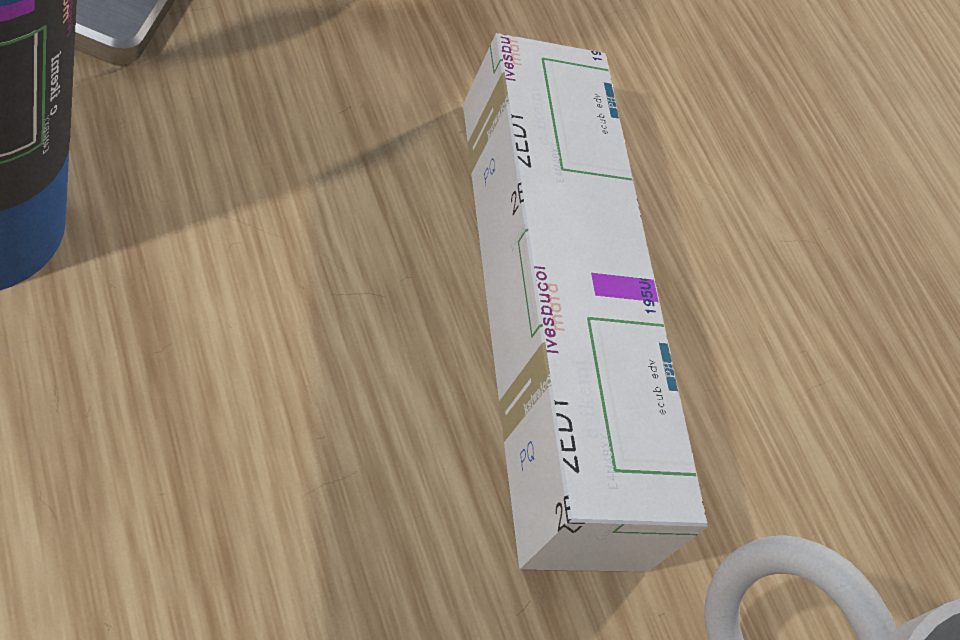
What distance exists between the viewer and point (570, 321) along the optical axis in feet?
1.141

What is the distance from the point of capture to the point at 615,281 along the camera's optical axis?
36.3 centimetres

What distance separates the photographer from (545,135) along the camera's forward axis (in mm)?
388

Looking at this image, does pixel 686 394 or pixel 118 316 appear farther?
pixel 686 394

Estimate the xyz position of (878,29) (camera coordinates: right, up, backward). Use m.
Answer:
(0.205, 0.149, -0.569)

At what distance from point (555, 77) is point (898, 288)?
0.588 feet

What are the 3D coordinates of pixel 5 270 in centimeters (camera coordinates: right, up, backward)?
(-14.0, 1.5, -32.7)

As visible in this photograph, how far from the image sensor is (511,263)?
0.372 m

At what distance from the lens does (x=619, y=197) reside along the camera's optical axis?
0.384 meters

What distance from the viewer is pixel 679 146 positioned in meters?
0.471

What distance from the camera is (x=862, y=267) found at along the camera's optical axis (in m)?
0.469

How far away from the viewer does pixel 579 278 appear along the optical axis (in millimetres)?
358

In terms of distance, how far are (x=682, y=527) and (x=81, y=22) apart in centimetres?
26.3

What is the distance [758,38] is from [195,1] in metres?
0.265

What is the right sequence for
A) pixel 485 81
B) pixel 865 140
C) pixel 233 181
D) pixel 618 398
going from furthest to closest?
1. pixel 865 140
2. pixel 485 81
3. pixel 233 181
4. pixel 618 398

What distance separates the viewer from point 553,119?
394 mm

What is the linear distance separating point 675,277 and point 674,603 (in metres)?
0.132

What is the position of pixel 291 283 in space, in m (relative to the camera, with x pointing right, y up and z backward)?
(-0.063, 0.012, -0.370)

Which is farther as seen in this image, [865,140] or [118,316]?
[865,140]

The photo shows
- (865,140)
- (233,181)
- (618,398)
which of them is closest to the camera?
(618,398)

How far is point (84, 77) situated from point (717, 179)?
253 millimetres

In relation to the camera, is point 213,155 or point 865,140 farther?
point 865,140

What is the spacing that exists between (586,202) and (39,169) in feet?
0.570
